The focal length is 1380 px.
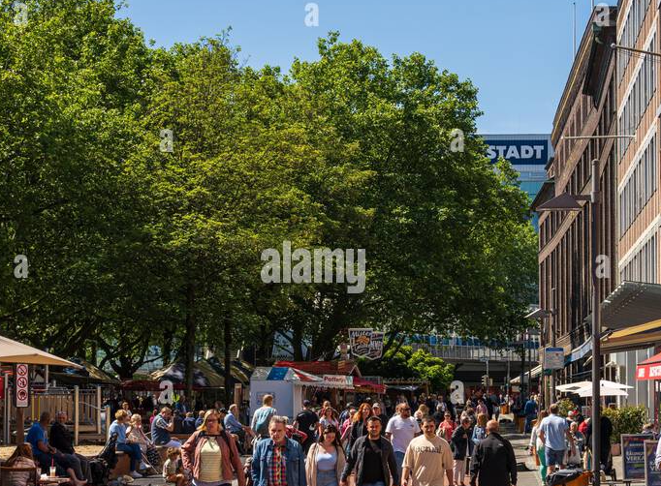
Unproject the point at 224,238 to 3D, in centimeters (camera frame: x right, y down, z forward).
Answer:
(-298, -12, 3868)

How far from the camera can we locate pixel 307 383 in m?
41.1

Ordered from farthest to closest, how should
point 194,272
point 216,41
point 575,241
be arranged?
point 575,241 → point 216,41 → point 194,272

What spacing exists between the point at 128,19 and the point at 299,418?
2812 cm

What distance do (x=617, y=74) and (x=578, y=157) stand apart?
18.8 meters

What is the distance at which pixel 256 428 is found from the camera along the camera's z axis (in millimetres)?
26430

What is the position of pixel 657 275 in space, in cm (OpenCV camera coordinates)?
(1074, 107, 4539)

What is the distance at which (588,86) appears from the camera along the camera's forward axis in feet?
223

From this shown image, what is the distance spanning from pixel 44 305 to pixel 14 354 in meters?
20.0

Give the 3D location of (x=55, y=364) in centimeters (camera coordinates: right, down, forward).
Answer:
(-433, 191, 2157)

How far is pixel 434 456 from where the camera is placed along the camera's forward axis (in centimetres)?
1697

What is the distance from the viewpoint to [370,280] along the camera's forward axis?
5574 cm

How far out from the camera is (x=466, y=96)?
199 feet

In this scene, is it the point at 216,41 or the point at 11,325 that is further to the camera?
the point at 216,41

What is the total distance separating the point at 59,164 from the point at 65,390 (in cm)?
1167

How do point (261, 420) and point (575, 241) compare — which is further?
point (575, 241)

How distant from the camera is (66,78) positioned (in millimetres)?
41424

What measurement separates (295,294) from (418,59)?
50.3ft

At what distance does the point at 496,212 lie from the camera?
60.3 m

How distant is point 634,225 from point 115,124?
73.5 feet

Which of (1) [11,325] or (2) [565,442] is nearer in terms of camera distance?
(2) [565,442]

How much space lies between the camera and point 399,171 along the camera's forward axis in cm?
5789

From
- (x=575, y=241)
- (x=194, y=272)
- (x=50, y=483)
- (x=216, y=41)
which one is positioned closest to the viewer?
(x=50, y=483)
